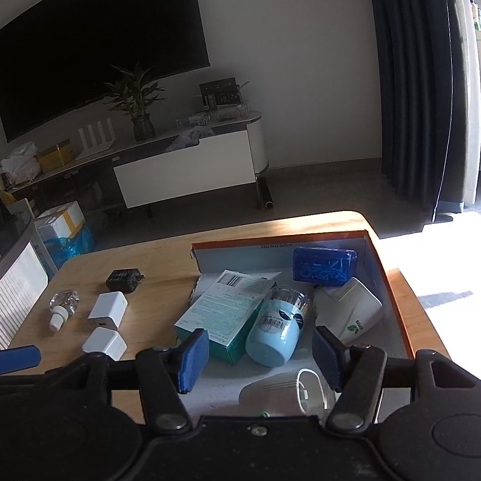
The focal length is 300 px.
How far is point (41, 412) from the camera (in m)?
0.05
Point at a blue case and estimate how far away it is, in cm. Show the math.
Position in the image: (330, 267)
Edge pixels: (292, 264), (355, 269)
Span in the image = √((355 - 292)² + (269 - 264)²) = 63 px
Physical span ≈ 6.2 cm
Depth = focal length × physical span / span in the image = 300 × 6.2 / 63 = 29.5 cm
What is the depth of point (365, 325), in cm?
26.0
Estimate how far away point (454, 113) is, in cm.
88.1
